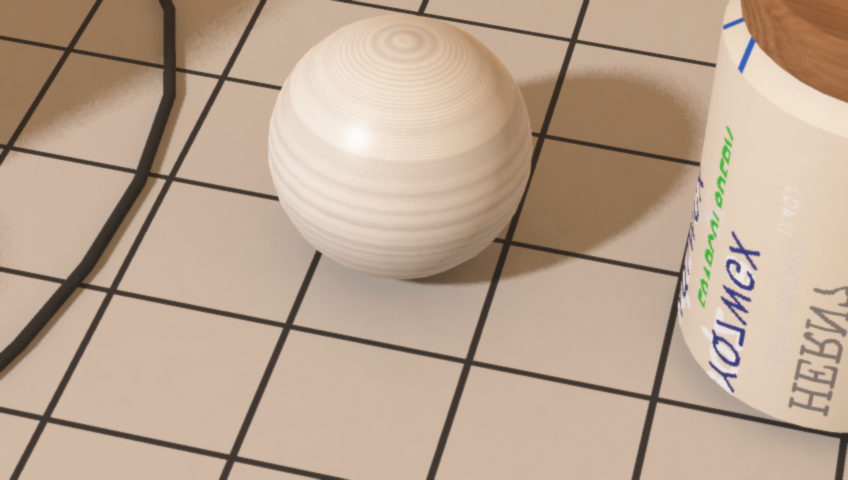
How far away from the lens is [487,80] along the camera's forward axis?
530mm

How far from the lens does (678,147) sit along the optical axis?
60.8cm

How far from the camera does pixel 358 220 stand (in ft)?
1.722

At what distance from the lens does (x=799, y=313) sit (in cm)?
49.9

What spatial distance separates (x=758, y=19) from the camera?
1.552 ft

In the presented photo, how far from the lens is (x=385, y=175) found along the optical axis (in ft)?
1.700

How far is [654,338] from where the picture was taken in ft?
1.804

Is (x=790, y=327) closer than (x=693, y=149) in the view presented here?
Yes

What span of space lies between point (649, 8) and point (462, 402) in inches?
7.00

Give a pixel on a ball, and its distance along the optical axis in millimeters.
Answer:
(400, 146), 517 millimeters

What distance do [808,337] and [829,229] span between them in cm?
3.3

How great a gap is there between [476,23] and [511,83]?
0.367 feet

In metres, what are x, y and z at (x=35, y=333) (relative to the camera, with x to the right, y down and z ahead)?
(-0.096, 0.023, 0.539)

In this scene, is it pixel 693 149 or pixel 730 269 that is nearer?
pixel 730 269

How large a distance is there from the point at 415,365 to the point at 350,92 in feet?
0.231

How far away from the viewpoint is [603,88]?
627 millimetres

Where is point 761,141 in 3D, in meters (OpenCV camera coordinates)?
(0.074, -0.022, 0.480)

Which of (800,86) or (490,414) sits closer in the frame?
(800,86)
